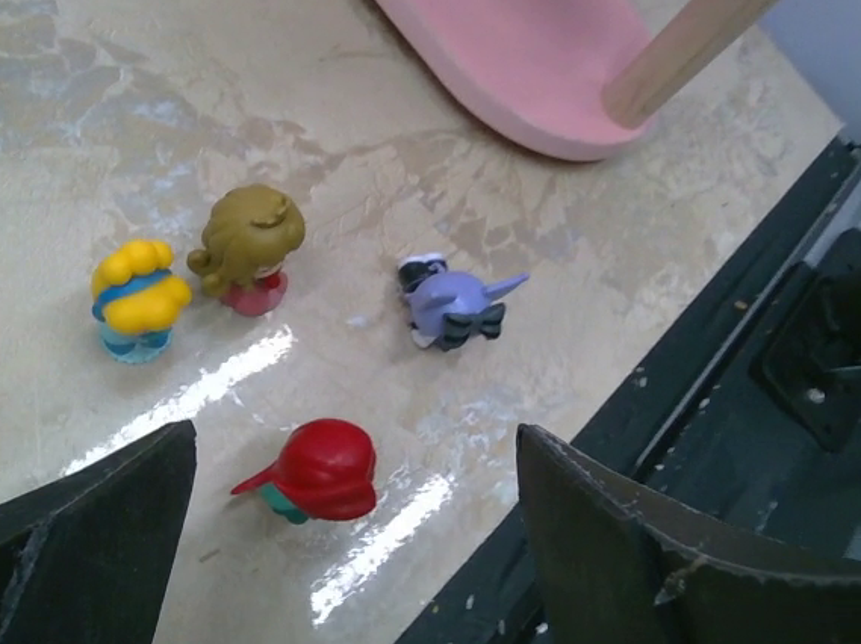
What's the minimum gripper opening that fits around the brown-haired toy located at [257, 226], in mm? My estimate is 31 millimeters.
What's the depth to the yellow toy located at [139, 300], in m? Estimated at 0.186 meters.
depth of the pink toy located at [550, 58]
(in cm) It's about 34.3 centimeters away.
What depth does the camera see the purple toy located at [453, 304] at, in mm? 245 millimeters.
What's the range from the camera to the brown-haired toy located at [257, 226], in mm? Somewhere near 207 millimeters.
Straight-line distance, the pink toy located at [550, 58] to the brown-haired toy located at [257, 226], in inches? It comes to 9.2 inches.
